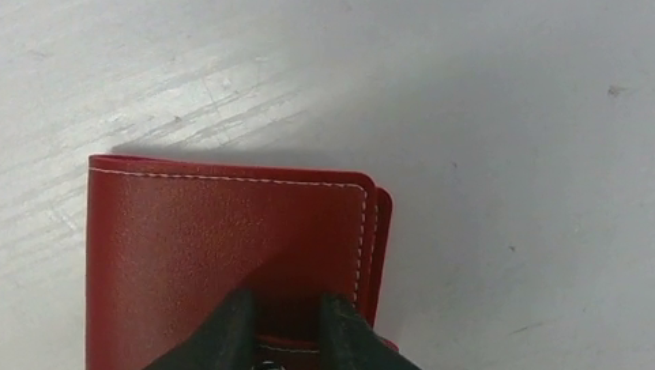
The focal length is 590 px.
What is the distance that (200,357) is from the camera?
0.09m

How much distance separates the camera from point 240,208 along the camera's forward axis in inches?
5.46

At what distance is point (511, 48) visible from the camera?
0.15 metres

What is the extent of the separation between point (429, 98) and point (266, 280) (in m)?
0.06

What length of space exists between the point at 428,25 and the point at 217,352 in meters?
0.10

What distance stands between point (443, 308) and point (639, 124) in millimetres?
70

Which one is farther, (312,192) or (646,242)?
(646,242)

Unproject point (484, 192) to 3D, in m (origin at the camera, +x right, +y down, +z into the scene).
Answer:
(0.041, 0.002, 0.160)

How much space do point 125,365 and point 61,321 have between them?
0.03 metres

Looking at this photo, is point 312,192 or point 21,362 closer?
point 312,192

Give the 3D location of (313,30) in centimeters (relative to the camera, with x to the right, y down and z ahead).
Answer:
(-0.4, -3.9, 15.3)

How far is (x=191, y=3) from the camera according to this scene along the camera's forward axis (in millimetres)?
151

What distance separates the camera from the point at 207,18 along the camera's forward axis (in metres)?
0.15

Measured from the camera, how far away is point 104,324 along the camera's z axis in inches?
5.72

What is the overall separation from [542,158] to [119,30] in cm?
11.5

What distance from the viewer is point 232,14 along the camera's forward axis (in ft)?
0.50

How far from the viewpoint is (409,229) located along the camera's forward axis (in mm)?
161

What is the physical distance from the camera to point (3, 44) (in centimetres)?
15.1

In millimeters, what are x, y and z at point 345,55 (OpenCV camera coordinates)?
(4, -33, 154)

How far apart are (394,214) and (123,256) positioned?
0.233 ft
